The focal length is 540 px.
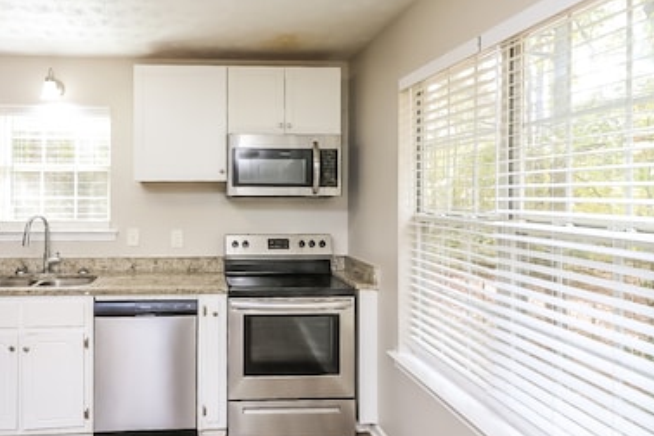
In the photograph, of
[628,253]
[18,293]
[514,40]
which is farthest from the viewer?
[18,293]

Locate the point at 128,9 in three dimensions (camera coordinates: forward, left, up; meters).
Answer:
(2.68, 1.03, 1.08)

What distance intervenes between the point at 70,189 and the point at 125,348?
4.19ft

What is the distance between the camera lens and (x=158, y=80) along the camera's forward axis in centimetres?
335

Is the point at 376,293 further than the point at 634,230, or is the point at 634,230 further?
the point at 376,293

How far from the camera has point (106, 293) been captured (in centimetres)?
297

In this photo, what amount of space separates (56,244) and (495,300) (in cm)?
286

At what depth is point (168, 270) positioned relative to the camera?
3.67 metres

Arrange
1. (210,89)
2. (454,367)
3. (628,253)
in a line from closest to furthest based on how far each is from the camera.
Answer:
1. (628,253)
2. (454,367)
3. (210,89)

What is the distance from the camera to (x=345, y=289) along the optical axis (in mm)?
3252

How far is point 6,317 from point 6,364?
270 millimetres

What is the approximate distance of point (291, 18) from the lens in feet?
9.73

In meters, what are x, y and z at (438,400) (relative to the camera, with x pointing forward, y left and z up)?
(2.46, -0.48, -0.81)

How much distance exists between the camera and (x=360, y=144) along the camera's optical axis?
3721 millimetres

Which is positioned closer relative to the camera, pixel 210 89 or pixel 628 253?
pixel 628 253

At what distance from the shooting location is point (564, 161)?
1.77 m

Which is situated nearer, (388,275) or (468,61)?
(468,61)

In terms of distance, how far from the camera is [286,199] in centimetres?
386

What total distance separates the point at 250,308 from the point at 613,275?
6.54 ft

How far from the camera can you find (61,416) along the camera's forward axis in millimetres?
2888

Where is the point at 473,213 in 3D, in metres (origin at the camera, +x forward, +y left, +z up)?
(2.32, -0.58, 0.02)

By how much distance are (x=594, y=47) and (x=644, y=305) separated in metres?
0.72

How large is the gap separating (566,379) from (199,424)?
213cm
